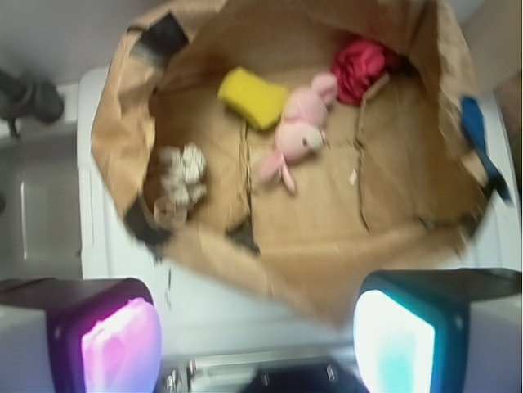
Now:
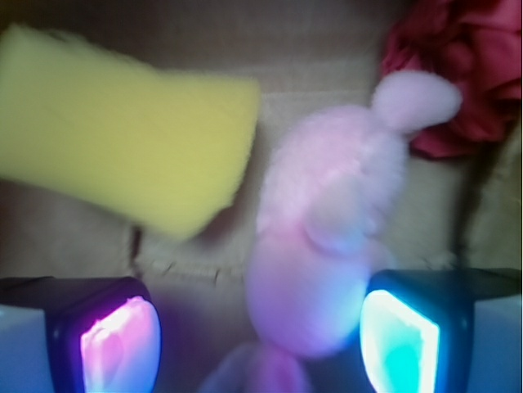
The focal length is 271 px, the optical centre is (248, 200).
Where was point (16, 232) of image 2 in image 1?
[198, 133]
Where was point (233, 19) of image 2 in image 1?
[276, 55]
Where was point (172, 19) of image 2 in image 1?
[254, 56]
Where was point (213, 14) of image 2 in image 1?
[269, 54]
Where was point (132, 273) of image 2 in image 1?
[244, 145]
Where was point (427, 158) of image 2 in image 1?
[347, 104]
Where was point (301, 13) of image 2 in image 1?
[300, 52]
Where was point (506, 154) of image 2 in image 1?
[364, 98]
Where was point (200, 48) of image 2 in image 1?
[263, 66]
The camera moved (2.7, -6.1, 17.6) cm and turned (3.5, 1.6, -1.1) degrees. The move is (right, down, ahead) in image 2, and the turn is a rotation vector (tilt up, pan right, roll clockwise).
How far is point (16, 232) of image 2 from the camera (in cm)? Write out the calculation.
Same point in image 1: (198, 133)
Lens distortion: too large to triangulate
Depth ≈ 8.9 cm
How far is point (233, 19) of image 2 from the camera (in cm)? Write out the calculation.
Same point in image 1: (276, 55)
Lens distortion: too large to triangulate
Depth ≈ 9.1 cm
